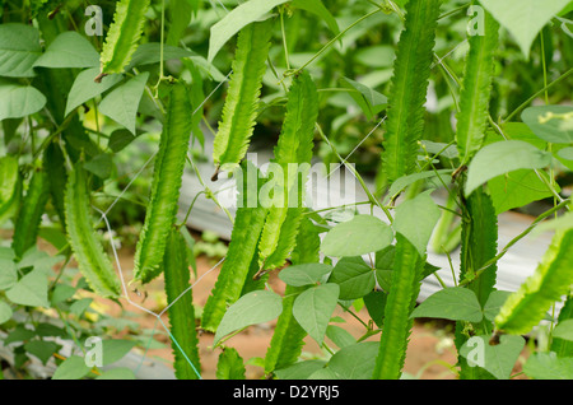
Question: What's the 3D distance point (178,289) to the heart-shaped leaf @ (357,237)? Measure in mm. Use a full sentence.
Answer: Going straight from point (178,289) to the heart-shaped leaf @ (357,237) covers 289 mm.

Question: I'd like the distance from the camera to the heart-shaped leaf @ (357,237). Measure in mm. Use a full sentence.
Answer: Seen from the camera, the heart-shaped leaf @ (357,237) lies at a depth of 840 mm.

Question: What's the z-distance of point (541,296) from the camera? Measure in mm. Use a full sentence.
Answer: The distance from the camera to point (541,296) is 775 mm.

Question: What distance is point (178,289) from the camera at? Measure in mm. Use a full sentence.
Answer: Point (178,289) has a depth from the camera of 1051 mm.

